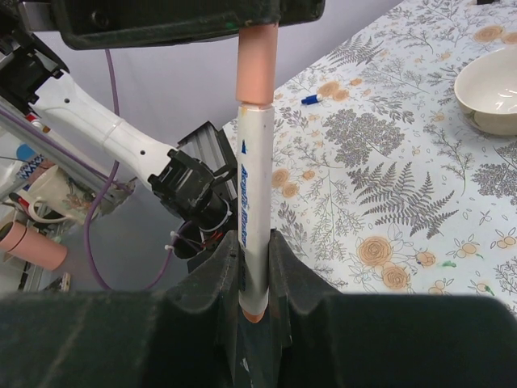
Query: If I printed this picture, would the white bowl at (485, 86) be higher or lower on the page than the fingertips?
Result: Higher.
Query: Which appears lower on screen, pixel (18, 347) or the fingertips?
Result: Pixel (18, 347).
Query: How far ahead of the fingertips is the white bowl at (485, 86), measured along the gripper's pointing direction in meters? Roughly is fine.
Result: 0.29 meters.
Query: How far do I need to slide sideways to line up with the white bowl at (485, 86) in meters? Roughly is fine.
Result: Right: 0.29 meters.
